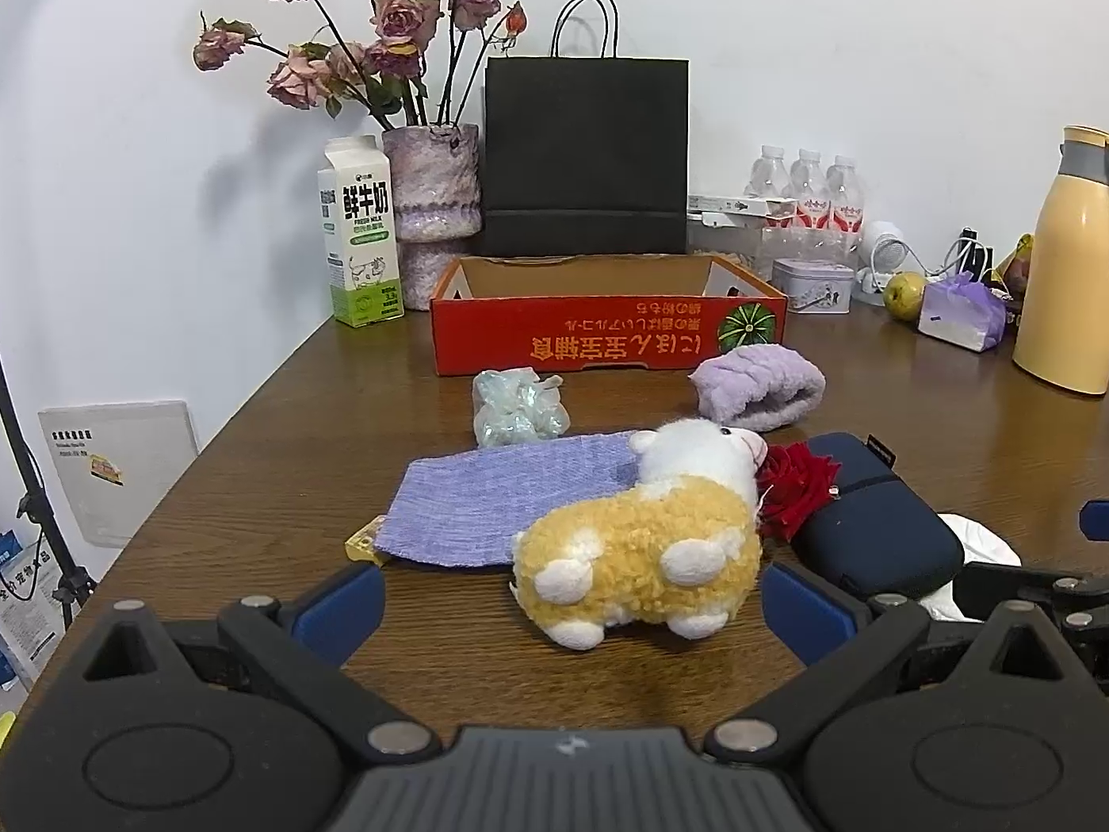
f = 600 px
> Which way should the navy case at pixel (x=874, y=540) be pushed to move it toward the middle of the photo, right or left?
left
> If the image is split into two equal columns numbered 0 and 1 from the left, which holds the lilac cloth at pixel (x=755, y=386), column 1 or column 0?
column 1
